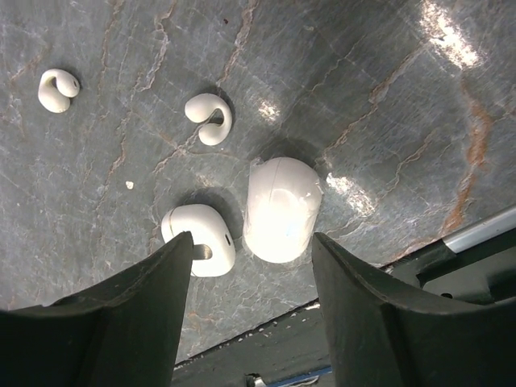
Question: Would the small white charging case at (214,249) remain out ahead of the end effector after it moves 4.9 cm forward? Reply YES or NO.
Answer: NO

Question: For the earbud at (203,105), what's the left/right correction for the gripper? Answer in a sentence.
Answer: The left-right offset of the earbud at (203,105) with respect to the end effector is 2.5 cm to the left.

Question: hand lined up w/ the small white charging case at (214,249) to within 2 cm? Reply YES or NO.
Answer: NO

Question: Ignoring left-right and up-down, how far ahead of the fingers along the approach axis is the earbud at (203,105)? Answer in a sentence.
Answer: The approach-axis offset between the TCP and the earbud at (203,105) is 6.3 cm.

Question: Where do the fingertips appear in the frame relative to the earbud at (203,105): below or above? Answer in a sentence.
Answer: In the frame, the fingertips are below the earbud at (203,105).

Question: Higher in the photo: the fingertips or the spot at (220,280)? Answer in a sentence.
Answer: The fingertips are higher in the photo.

